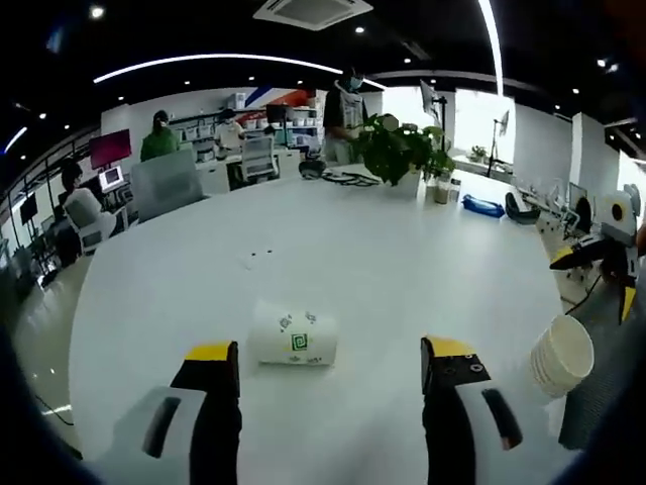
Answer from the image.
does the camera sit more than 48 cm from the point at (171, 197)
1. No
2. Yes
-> 2
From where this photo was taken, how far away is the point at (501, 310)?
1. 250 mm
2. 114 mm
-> 1
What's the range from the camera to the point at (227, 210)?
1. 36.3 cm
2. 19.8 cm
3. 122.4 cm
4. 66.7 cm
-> 4
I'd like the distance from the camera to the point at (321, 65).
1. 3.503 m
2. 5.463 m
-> 1
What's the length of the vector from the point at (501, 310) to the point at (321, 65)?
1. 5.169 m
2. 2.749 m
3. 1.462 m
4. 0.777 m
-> 1
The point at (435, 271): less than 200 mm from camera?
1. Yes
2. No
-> 2
